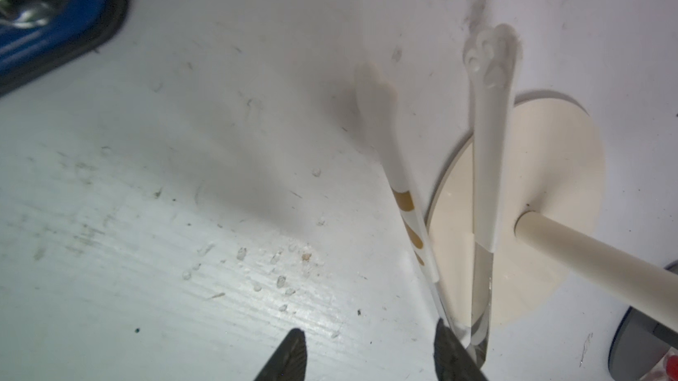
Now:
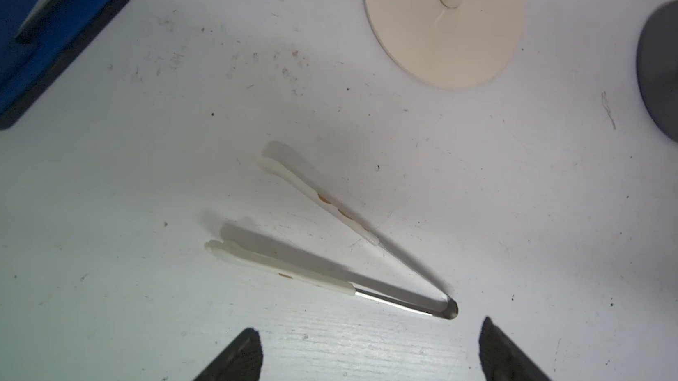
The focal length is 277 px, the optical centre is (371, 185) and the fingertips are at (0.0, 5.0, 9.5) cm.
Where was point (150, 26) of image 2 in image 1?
[43, 167]
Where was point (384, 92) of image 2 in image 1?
[401, 319]
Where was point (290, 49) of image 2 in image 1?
[302, 250]
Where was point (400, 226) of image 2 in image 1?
out of view
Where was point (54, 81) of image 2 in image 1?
out of view
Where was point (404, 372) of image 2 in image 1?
out of view
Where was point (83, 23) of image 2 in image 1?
out of view
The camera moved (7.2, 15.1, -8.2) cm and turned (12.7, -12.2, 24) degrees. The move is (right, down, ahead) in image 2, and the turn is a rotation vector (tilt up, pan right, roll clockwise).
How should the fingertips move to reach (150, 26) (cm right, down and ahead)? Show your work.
Match in image 1: (43, 167)
Lens distortion: small
With the camera's turn undone = (43, 167) rotated by (-12.7, 12.2, -24) degrees = (172, 331)
Parallax in y = 331 - 26 = 305 px
Pixels from centre = 331 - 185 = 146 px
Depth = (focal length × move down - pixels from centre × move ahead) / parallax = (277 × 15.1 - 146 × (-8.2)) / 305 = (4182.7 - (-1197.2)) / 305 = 5379.9 / 305 = 17.6 cm
Right of the camera ≈ -14.1 cm
Down from the camera ≈ -9.5 cm
From the fingertips = (right, down, depth) - fingertips = (-14.1, -9.5, 17.6) - (0.0, 5.0, 9.5) = (-14.1, -14.5, 8.1) cm
If I closed now, would that point be between the fingertips? no
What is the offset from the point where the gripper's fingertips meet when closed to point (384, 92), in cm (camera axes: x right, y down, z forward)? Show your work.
Match in image 1: (401, 319)
Lens distortion: small
With the camera's turn undone = (401, 319) rotated by (-12.7, 12.2, -24) degrees = (551, 373)
Parallax in y = 373 - 92 = 281 px
Pixels from centre = 373 - 185 = 188 px
Depth = (focal length × move down - pixels from centre × move ahead) / parallax = (277 × 15.1 - 188 × (-8.2)) / 281 = (4182.7 - (-1541.6)) / 281 = 5724.3 / 281 = 20.4 cm
Right of the camera ≈ 0.9 cm
Down from the camera ≈ -6.4 cm
From the fingertips = (right, down, depth) - fingertips = (0.9, -6.4, 20.4) - (0.0, 5.0, 9.5) = (0.9, -11.4, 10.9) cm
If I closed now, would that point be between the fingertips? no
